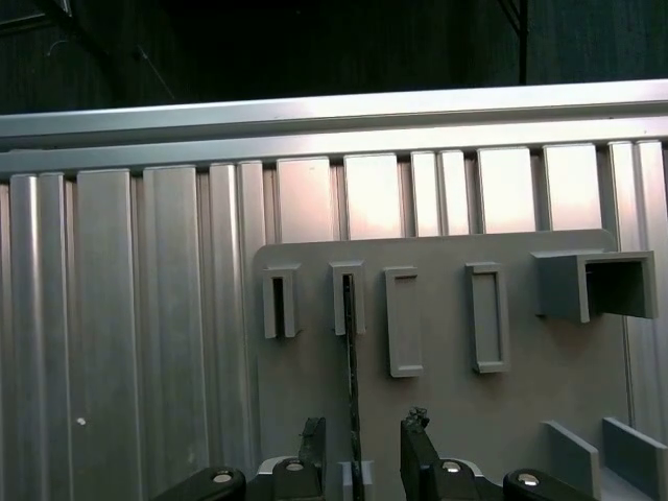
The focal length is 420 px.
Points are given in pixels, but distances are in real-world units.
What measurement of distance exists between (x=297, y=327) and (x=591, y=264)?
16.6 cm

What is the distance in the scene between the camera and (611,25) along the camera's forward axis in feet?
3.608

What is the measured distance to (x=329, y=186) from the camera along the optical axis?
24.3 centimetres

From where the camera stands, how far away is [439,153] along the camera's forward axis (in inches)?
9.62

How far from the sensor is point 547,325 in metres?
0.234

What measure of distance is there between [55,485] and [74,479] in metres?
0.011

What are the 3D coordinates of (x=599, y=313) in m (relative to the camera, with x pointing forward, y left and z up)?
(0.232, -0.152, -0.033)

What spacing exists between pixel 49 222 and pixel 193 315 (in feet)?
0.336

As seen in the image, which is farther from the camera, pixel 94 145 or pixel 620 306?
pixel 94 145

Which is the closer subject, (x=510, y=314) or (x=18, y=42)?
(x=510, y=314)

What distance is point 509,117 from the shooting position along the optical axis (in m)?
0.248

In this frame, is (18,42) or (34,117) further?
(18,42)

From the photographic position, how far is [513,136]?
0.801 ft

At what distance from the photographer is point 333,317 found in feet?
0.767

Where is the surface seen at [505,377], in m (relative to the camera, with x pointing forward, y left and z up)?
(0.233, -0.098, -0.069)

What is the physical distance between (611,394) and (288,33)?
1.122 m

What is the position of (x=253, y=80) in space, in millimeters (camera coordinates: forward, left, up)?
(1084, 209, 461)

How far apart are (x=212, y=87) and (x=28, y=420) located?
101.6 cm

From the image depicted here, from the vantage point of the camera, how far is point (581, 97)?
9.65 inches

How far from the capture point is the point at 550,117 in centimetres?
24.9

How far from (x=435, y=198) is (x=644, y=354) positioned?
0.151 meters

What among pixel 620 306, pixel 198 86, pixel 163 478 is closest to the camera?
pixel 620 306

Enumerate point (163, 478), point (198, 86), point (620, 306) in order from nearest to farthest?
point (620, 306) → point (163, 478) → point (198, 86)
